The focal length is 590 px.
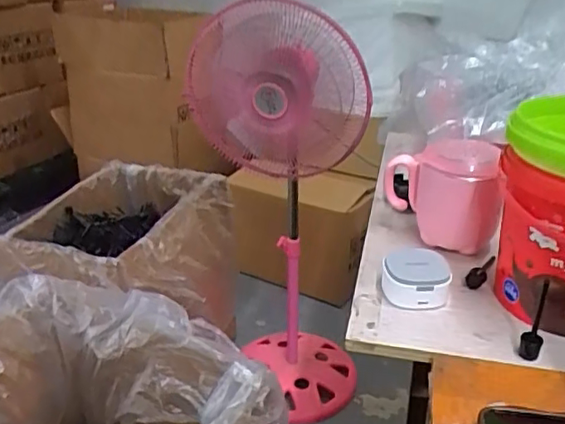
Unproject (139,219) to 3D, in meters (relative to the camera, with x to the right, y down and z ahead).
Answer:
(-0.352, 0.018, 1.452)

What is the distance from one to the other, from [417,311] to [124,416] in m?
0.54

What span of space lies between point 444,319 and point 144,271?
30.31 inches

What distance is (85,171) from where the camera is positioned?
6.781 ft

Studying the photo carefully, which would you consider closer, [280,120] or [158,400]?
[158,400]

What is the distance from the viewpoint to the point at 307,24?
1008 mm

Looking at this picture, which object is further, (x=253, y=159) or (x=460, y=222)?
(x=253, y=159)

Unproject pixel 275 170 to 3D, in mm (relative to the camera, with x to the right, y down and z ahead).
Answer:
(-13, -82, 1165)

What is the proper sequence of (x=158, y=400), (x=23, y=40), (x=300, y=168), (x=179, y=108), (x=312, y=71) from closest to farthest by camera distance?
(x=158, y=400)
(x=312, y=71)
(x=300, y=168)
(x=179, y=108)
(x=23, y=40)

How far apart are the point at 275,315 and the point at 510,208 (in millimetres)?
1207

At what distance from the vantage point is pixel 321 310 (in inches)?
68.49

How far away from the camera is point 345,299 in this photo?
167.2 cm

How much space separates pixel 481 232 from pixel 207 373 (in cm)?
42.6

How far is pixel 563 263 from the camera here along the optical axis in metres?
0.41

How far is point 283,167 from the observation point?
3.744ft

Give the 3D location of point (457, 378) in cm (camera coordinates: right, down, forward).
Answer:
(11.9, 11.3, 39.5)

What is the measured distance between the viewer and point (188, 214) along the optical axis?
4.252 ft

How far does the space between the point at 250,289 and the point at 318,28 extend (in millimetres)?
910

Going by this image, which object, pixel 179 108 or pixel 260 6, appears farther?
pixel 179 108

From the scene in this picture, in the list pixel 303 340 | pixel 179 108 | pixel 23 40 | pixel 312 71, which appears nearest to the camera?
pixel 312 71

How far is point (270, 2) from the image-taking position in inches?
39.86

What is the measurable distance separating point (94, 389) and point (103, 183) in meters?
0.67

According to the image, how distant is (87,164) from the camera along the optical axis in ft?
6.73
